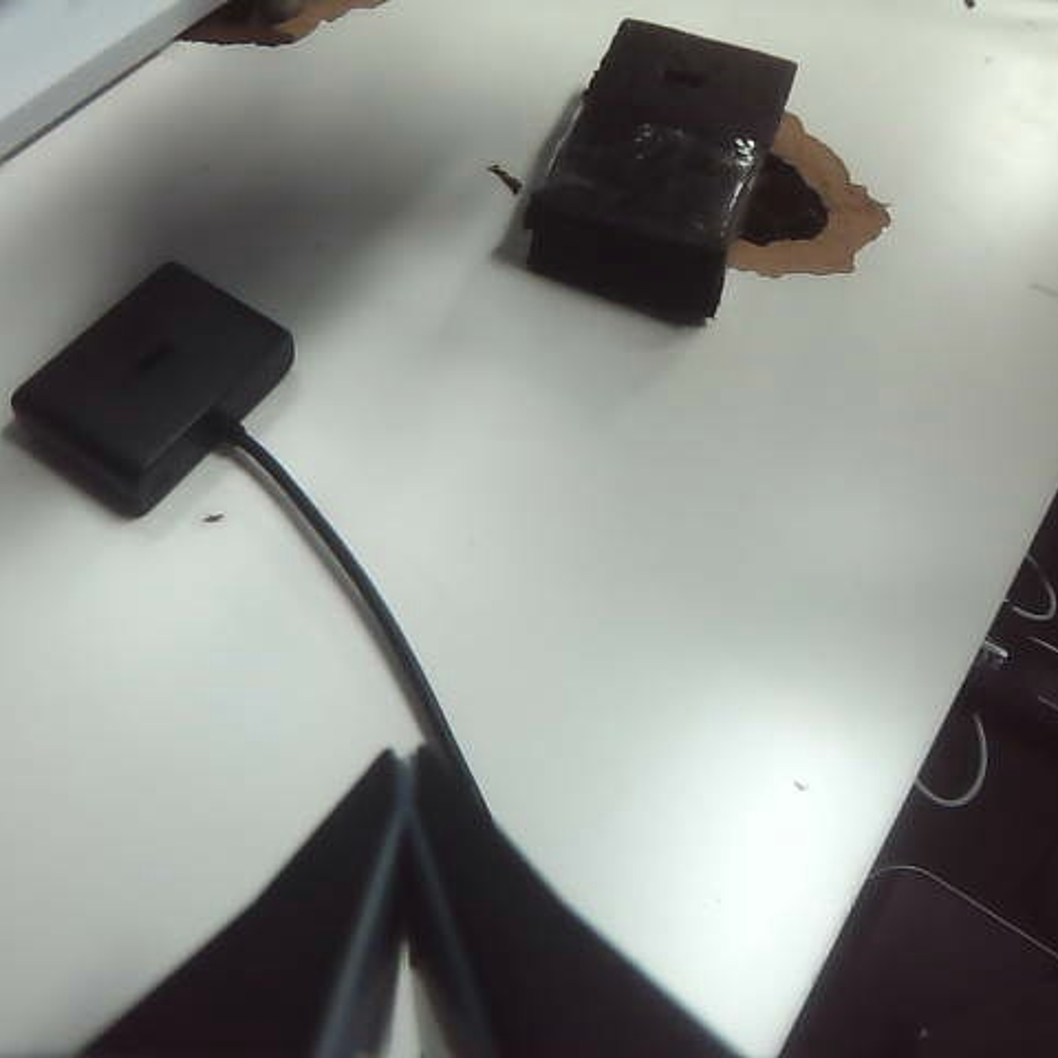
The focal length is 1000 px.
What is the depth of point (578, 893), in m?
0.26
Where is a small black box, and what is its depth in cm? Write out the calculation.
Pixel: (633, 214)
Edge pixels: (568, 136), (746, 195)
Span in pixels = sqrt((746 - 568)**2 + (195 - 136)**2) = 188 px
Actual span ~ 6.3 cm
Distance from the camera = focal length * actual span / span in pixels = 1000 * 6.3 / 188 = 33.5 cm
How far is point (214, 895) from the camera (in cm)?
25.8
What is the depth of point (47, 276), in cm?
35.1
